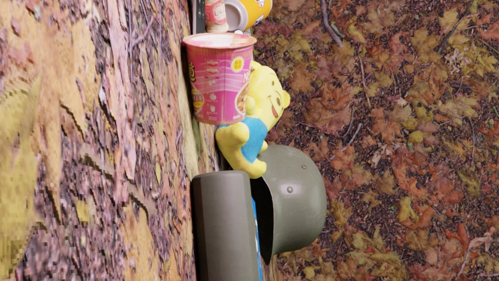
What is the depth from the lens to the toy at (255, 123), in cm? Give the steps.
Edges: (277, 77), (231, 167)
Actual span across the line of sight ≈ 17.9 cm
Span in pixels = √((277 − 231)² + (167 − 77)²) = 101 px
Focal length ≈ 610 px
Depth = focal length × actual span ÷ span in pixels = 610 × 17.9 ÷ 101 = 108.1 cm
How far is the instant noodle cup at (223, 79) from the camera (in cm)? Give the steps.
Edges: (219, 33), (219, 125)
Actual span across the line of sight ≈ 12.3 cm
Span in pixels = 125 − 33 = 92 px
Depth = focal length × actual span ÷ span in pixels = 610 × 12.3 ÷ 92 = 81.6 cm
